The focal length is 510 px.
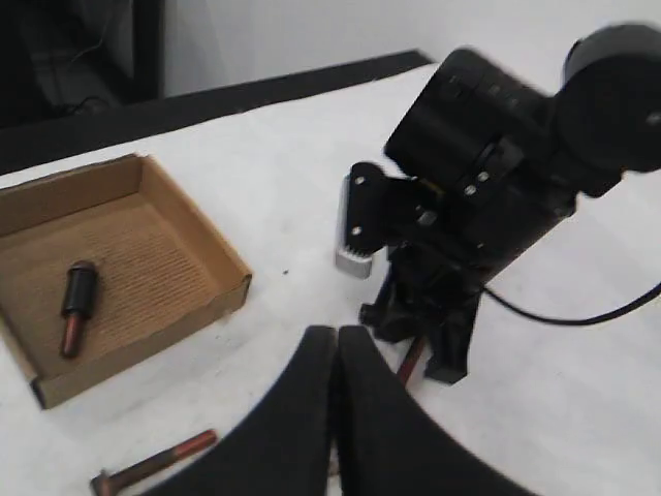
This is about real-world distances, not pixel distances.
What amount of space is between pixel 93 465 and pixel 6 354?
0.093m

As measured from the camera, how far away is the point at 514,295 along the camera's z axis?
0.476 metres

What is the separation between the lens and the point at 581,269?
20.68 inches

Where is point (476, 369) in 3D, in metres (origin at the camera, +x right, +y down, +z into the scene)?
(0.116, 0.114, 0.408)

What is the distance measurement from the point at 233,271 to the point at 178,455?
12.8 centimetres

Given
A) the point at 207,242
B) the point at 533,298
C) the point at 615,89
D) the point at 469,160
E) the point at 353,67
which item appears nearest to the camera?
the point at 615,89

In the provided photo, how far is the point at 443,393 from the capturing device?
0.386 m

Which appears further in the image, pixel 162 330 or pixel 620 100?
pixel 162 330

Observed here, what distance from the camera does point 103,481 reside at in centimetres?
28.3

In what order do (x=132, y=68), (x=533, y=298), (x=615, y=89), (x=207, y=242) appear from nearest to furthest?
(x=615, y=89), (x=207, y=242), (x=533, y=298), (x=132, y=68)

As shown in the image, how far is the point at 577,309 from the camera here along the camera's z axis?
48.3 cm

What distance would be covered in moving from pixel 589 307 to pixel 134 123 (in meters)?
0.474

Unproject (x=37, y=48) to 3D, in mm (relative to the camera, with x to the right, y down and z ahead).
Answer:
(-985, -597, 1728)

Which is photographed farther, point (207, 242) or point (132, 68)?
point (132, 68)

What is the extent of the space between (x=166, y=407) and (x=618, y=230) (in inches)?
20.30

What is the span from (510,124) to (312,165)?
0.301 meters

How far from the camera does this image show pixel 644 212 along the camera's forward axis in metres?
0.629

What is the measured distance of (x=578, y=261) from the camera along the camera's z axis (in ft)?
1.745

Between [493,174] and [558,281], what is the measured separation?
285 millimetres

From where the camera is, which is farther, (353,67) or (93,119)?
(353,67)

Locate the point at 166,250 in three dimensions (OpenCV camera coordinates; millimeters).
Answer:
(-132, 20, 409)

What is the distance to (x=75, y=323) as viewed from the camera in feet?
1.112

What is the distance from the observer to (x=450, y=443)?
71 mm
